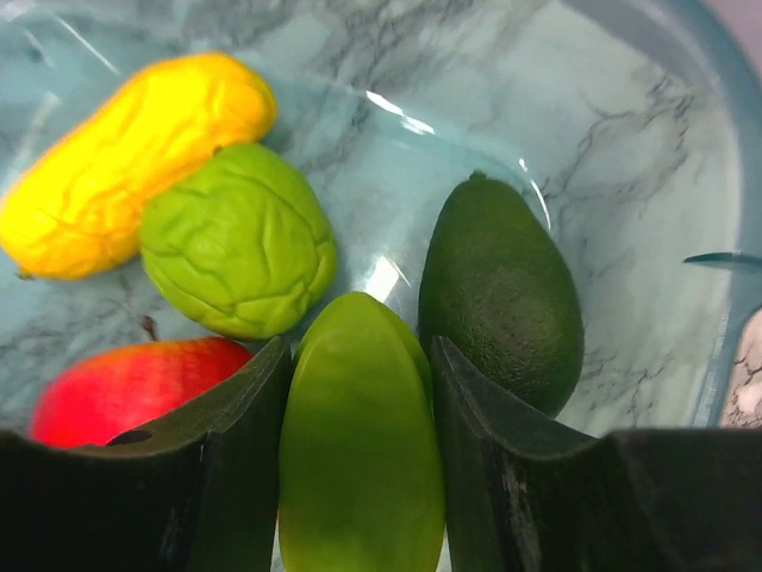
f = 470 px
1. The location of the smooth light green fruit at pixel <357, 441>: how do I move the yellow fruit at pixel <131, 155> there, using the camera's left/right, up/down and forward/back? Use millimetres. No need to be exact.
right by 85 millimeters, down by 86 millimeters, back by 53 millimeters
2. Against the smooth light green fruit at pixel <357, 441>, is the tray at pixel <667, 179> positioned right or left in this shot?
right
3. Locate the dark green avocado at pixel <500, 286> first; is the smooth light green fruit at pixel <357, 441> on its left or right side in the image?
left
